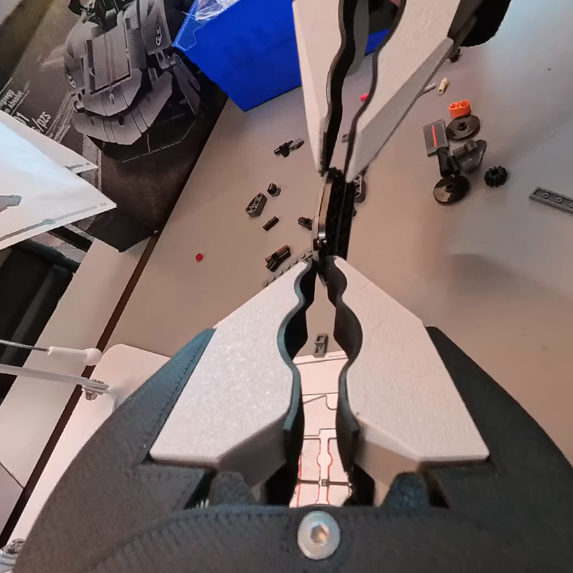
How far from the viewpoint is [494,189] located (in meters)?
0.216

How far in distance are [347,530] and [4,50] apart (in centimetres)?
45.4

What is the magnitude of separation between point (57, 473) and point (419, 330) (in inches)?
15.34

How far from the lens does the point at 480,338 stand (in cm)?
18.1

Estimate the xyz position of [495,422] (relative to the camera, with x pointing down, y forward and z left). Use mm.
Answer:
(28, 64, -43)

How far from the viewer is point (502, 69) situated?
0.256 meters

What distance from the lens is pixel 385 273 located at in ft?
0.774

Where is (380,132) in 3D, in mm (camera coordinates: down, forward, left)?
(-64, 143, -40)

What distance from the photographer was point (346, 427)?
0.230ft

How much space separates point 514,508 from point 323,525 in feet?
0.103

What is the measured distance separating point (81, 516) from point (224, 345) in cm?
4.3

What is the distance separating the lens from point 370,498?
0.176m

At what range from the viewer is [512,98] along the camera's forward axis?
0.239 m

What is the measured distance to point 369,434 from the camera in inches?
2.57

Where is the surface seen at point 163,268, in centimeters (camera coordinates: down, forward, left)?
(-1.9, 40.9, 13.7)

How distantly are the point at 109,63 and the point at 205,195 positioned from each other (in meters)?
0.163

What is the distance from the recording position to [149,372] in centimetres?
33.2
